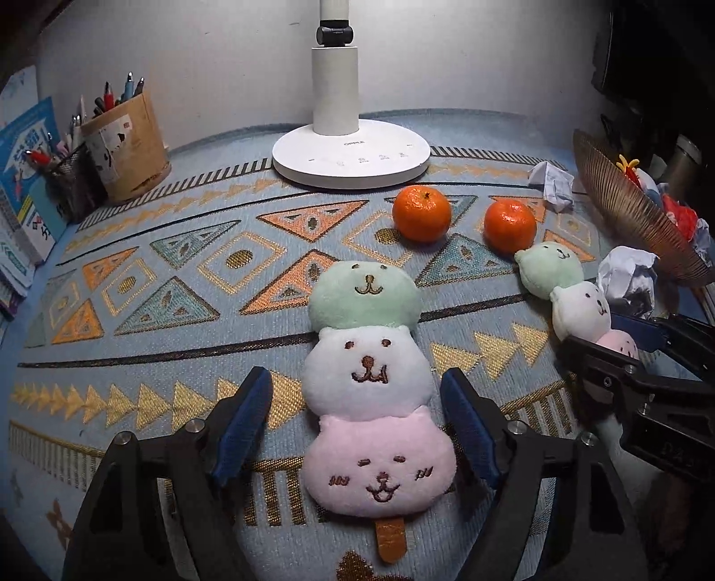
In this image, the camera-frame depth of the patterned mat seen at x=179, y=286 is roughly 16 cm.
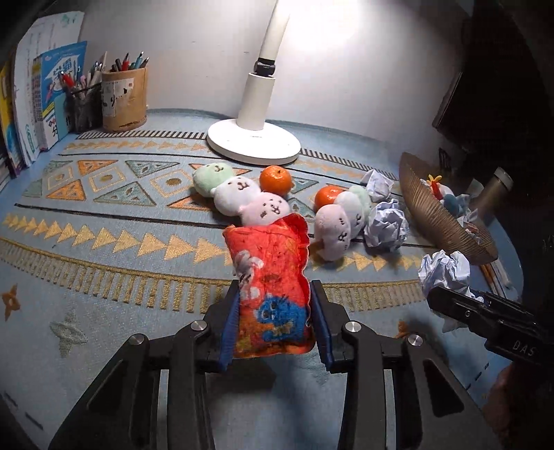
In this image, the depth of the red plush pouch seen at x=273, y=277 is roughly 11 cm.
